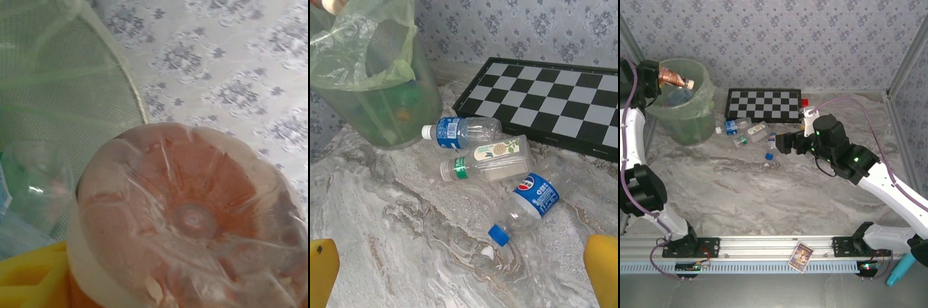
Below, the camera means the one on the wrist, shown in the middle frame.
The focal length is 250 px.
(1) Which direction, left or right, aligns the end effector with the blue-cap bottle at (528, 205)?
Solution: Right!
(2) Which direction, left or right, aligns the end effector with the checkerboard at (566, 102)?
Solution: Right!
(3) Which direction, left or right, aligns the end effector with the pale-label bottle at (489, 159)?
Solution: Right!
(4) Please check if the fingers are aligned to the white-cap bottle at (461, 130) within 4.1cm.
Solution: No
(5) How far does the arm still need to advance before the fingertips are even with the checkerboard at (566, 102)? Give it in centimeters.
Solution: Roughly 38.5cm ahead of the tips.
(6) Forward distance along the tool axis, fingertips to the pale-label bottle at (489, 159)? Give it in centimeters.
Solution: 30.2cm in the pointing direction.
